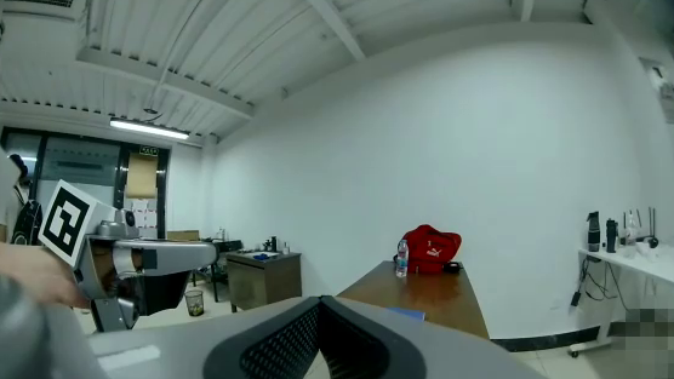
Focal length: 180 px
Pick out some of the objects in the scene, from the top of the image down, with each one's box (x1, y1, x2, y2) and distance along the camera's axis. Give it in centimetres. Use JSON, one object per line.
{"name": "red bag", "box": [402, 224, 462, 274], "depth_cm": 104.8}
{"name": "cardboard box", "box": [166, 230, 200, 241], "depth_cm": 298.5}
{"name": "clear plastic bottle", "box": [395, 240, 409, 277], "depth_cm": 102.5}
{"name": "wooden desk", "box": [224, 253, 302, 312], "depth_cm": 167.1}
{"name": "wooden desk", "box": [338, 260, 489, 339], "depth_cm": 61.3}
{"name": "trash bin", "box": [184, 289, 204, 317], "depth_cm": 180.5}

